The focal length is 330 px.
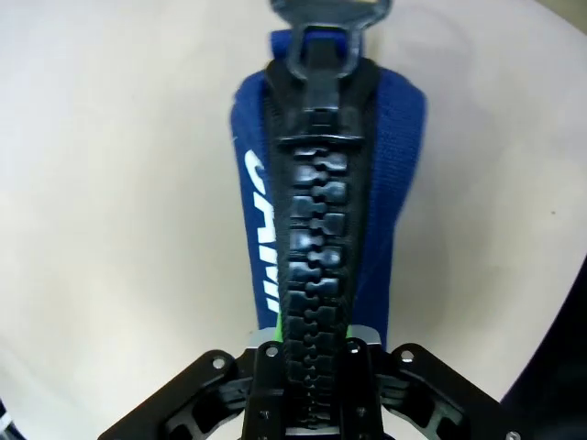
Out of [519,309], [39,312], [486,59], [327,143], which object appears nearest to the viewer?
[327,143]

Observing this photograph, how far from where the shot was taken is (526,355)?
0.617 ft

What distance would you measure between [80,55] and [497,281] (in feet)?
0.963

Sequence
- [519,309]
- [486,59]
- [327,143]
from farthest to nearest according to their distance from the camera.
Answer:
[519,309] > [486,59] > [327,143]

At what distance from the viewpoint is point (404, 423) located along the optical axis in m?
0.216

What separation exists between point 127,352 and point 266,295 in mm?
151

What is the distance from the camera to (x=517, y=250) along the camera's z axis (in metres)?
0.167

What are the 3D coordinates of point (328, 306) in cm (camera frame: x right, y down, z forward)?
(0.8, 1.9, 7.8)

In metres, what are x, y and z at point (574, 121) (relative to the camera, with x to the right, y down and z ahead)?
(0.164, -0.061, 0.139)

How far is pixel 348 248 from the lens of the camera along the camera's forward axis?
0.245ft

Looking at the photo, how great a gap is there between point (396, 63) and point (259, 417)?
0.524 ft

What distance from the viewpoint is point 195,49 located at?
6.08 inches

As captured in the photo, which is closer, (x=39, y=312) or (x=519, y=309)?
(x=519, y=309)

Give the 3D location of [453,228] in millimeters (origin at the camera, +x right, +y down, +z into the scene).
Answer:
(87, 1, 168)

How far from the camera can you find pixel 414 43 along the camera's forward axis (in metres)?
0.142

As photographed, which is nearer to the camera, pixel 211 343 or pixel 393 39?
pixel 393 39

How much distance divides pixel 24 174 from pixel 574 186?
37.4 centimetres

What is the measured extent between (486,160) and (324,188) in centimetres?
13.0

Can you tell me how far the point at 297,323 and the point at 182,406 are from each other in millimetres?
44

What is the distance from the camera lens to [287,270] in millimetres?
77

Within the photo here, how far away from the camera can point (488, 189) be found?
6.27 inches

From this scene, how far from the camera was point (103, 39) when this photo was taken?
15.6 centimetres

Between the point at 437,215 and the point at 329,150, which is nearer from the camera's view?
the point at 329,150
